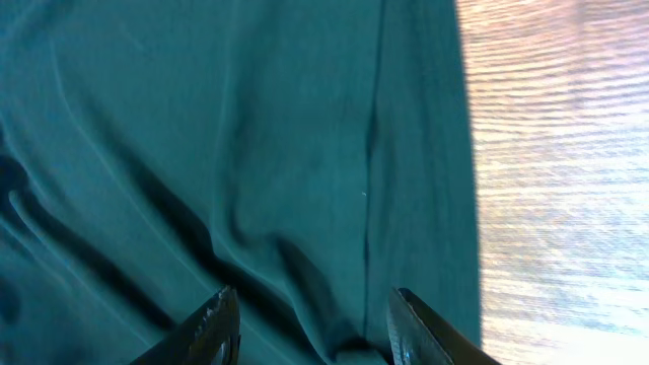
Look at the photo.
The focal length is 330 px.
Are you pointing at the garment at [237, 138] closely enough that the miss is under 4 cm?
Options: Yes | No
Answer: No
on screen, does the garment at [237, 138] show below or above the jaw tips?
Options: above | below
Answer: above
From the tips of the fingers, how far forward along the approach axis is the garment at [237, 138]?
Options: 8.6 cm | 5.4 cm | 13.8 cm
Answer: 13.8 cm
